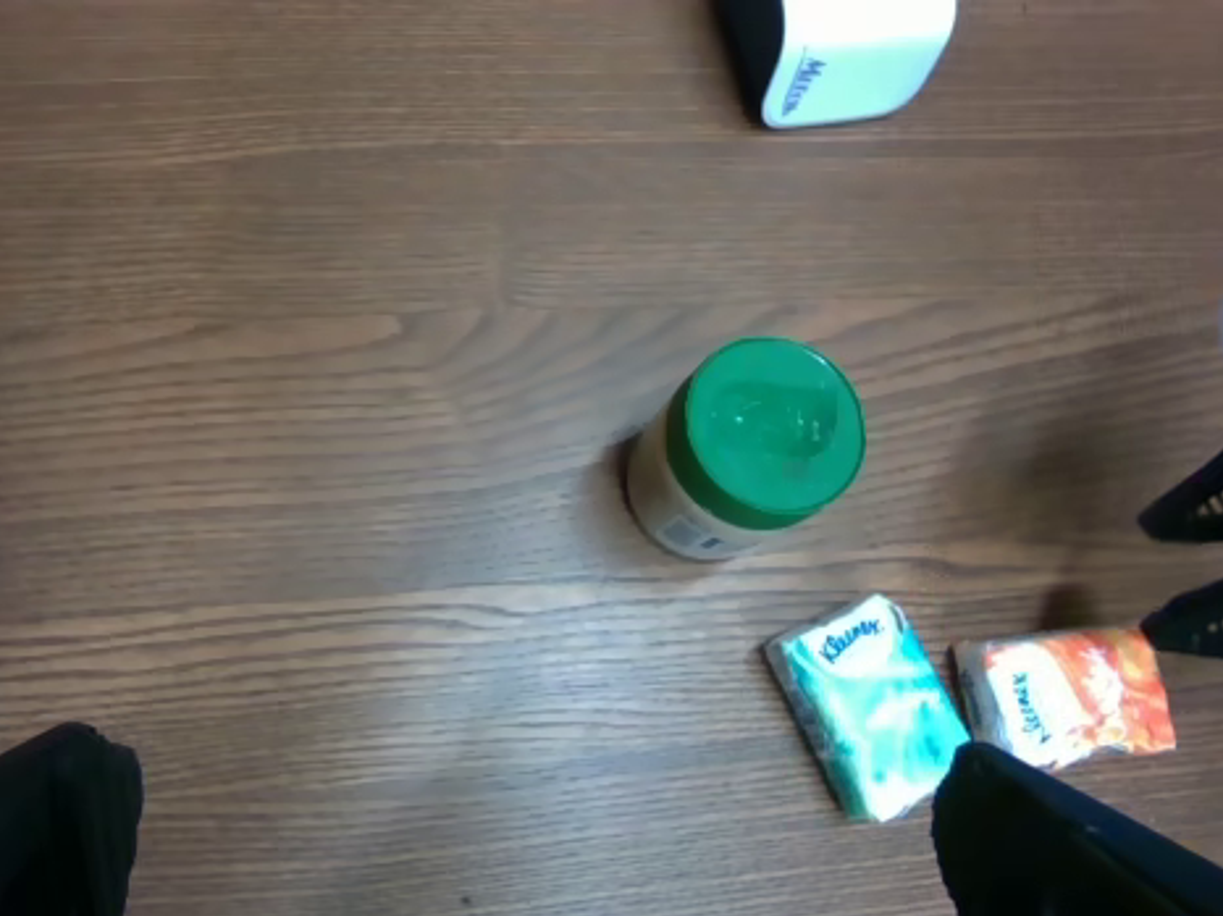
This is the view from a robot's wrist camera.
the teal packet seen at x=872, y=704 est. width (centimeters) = 6
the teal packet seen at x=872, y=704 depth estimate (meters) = 0.32
